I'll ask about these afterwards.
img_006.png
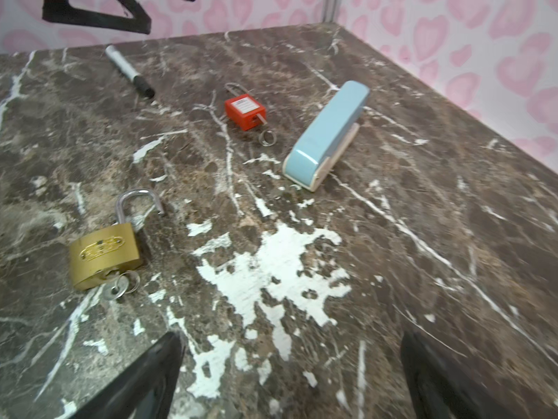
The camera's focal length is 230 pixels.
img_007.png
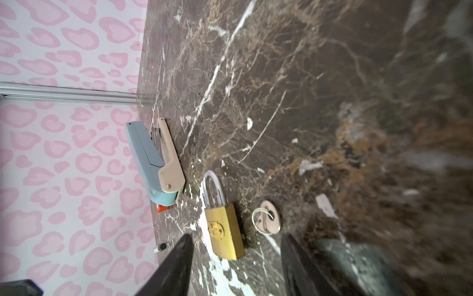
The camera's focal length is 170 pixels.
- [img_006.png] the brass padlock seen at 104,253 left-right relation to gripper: Left
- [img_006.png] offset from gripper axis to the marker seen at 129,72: 0.237 meters to the left / 0.102 meters up
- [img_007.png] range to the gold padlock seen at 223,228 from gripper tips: 0.044 meters
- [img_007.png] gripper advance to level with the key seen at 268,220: 0.019 meters
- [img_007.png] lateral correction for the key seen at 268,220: 0.024 meters to the right
